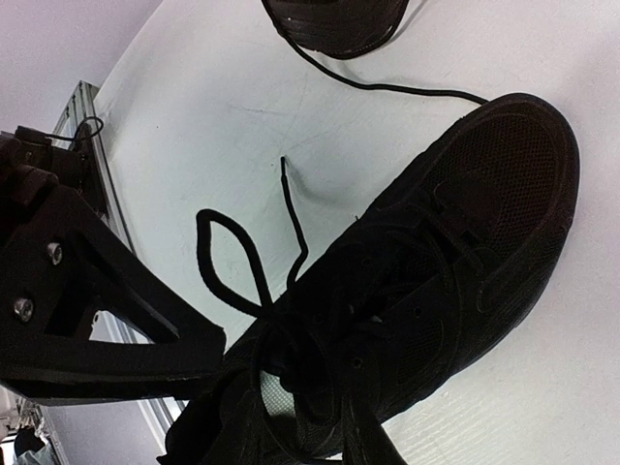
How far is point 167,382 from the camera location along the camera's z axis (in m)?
0.10

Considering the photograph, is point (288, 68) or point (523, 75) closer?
point (523, 75)

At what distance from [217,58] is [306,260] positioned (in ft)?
0.78

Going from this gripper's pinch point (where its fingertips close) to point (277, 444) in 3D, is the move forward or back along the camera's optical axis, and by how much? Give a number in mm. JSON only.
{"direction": "forward", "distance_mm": 39}

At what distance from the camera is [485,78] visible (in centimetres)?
18.5

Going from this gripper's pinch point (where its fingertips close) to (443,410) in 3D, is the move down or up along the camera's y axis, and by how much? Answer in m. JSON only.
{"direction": "down", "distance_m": 0.062}

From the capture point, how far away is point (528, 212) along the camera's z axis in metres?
0.12

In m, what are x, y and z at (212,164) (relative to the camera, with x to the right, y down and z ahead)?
(-0.083, -0.064, 0.297)

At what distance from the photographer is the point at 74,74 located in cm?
44.2

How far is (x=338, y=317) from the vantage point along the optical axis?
12.1 cm

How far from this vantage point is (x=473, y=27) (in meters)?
0.19

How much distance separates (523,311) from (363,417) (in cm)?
11.8

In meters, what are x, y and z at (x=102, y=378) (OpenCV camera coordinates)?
(-0.058, 0.042, 0.078)

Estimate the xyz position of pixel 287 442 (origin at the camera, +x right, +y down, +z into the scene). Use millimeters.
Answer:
(-7, 93, 129)

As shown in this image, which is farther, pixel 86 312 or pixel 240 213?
pixel 240 213

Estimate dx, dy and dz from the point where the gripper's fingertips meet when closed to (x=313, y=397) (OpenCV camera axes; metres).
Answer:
(0.002, 0.010, 0.020)

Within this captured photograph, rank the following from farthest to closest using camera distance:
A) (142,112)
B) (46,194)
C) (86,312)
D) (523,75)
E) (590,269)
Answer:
1. (142,112)
2. (523,75)
3. (590,269)
4. (86,312)
5. (46,194)

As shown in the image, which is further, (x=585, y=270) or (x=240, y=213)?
(x=240, y=213)

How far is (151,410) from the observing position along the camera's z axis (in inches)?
11.74

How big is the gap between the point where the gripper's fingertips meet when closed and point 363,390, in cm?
3.0

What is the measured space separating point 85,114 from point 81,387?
0.53 meters

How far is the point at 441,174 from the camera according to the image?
0.450ft

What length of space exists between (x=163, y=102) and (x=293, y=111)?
195 millimetres

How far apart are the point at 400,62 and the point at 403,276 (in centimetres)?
16.9

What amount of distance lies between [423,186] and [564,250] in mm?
107

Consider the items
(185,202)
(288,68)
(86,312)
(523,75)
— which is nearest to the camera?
(86,312)

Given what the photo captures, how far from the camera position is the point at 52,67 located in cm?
40.6
